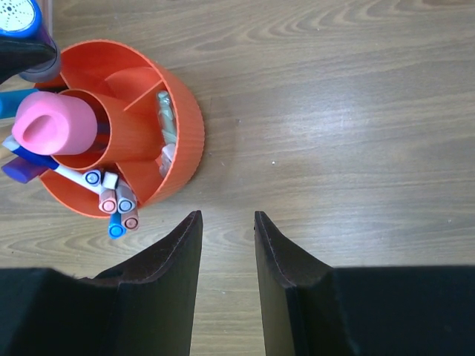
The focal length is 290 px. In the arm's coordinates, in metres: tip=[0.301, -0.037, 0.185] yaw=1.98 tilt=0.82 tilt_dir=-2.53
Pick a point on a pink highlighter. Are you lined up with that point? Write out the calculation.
Pink highlighter: at (55, 124)
Where the gripper would land if lowered vertically: (267, 186)
Offset right in the image ≈ -0.116 m
Offset up in the image ≈ 0.054 m
Image right, in the arm's axes = (cos(yaw), sin(yaw)) = (cos(1.98), sin(1.98)) = (-0.398, 0.917)
Image up, in the arm's axes = (-sin(yaw), cos(yaw)) = (-0.917, -0.398)
Move = offset right * image right + offset up * image up = -0.116 * (-0.398, 0.917) + 0.054 * (-0.917, -0.398) = (-0.003, -0.128) m
Target = tip + move = (0.301, -0.037) + (-0.003, -0.128) = (0.298, -0.165) m
Length of the move = sqrt((-0.003)^2 + (-0.128)^2) = 0.128 m
Lined up (within 0.02 m)? 0.128 >= 0.02, so no
